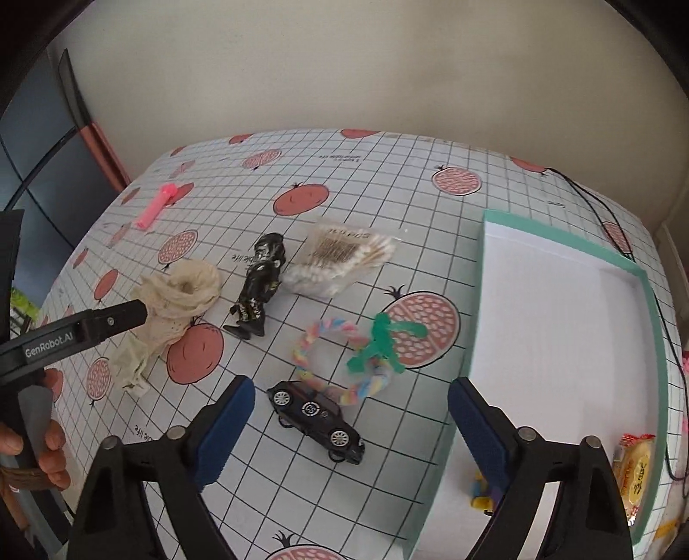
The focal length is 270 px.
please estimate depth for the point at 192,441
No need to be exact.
6 centimetres
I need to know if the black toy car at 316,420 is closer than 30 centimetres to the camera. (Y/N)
Y
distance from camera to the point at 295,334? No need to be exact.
21 centimetres
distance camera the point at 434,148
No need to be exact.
34 centimetres
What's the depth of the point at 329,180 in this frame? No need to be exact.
32 centimetres
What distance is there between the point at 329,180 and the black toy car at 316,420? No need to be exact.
29 centimetres
